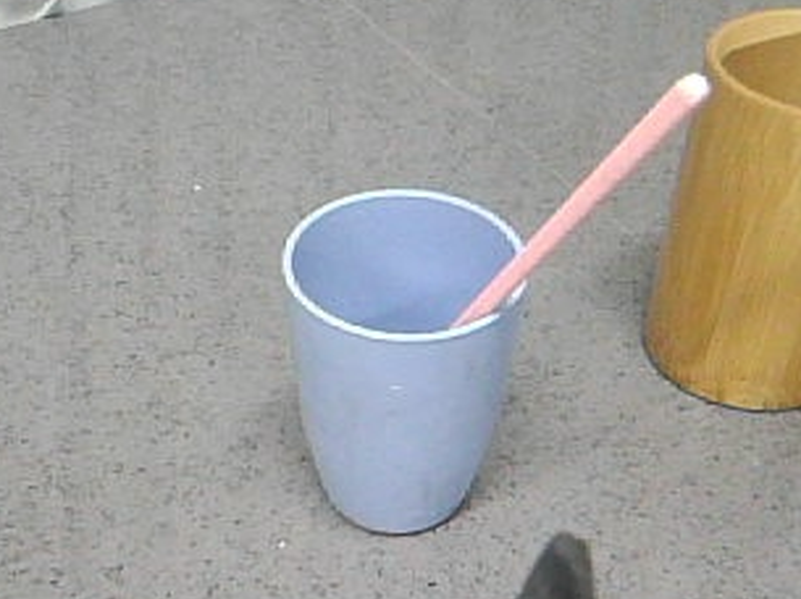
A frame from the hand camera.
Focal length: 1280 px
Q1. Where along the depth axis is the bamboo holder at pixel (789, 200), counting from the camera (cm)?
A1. 44.4 centimetres.

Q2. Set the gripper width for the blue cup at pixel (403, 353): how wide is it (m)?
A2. 0.070 metres.

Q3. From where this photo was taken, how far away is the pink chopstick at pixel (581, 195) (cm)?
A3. 34.2 centimetres.

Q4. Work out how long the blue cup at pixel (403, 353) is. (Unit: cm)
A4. 11.8 centimetres.

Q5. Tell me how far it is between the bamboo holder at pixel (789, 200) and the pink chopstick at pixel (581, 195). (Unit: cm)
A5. 13.6 centimetres.

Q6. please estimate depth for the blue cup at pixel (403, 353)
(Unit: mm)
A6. 384 millimetres.

